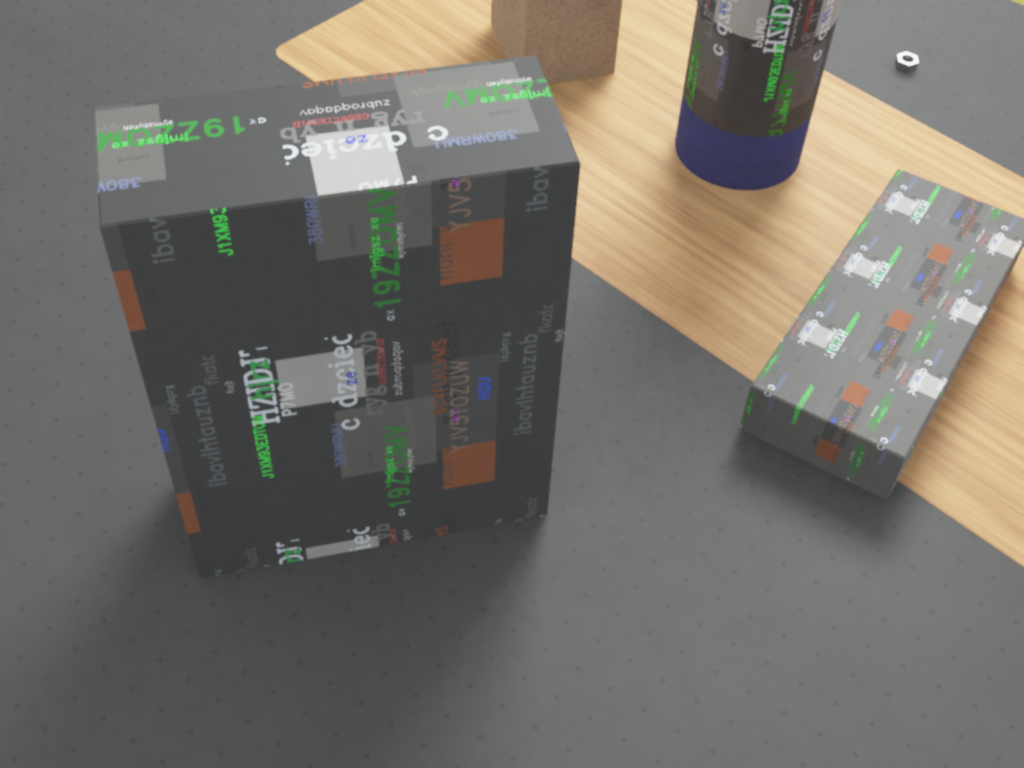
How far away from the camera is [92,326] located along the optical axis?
2.232 feet

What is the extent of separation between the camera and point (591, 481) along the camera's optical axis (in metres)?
0.627

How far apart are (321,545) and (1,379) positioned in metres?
0.199

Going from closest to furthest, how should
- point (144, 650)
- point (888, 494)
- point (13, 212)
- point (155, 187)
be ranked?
point (155, 187) → point (144, 650) → point (888, 494) → point (13, 212)

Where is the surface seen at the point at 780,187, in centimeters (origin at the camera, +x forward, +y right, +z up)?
(76.8, 15.8, 11.6)

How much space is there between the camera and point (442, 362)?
20.11 inches

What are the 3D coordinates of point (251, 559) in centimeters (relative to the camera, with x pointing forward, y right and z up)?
(58.3, -11.6, -7.8)

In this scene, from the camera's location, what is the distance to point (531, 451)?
57.0 cm

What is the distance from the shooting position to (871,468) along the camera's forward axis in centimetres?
61.6

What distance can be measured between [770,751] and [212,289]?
0.967 feet

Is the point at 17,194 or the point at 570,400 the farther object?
the point at 17,194

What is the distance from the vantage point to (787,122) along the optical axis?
0.731 meters

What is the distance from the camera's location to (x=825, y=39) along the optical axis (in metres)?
0.700

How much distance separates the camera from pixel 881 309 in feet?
2.162

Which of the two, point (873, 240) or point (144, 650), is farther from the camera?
point (873, 240)

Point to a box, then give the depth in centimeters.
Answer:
[885, 332], 64.9 centimeters

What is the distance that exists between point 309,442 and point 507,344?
0.091m

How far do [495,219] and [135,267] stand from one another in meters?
0.124
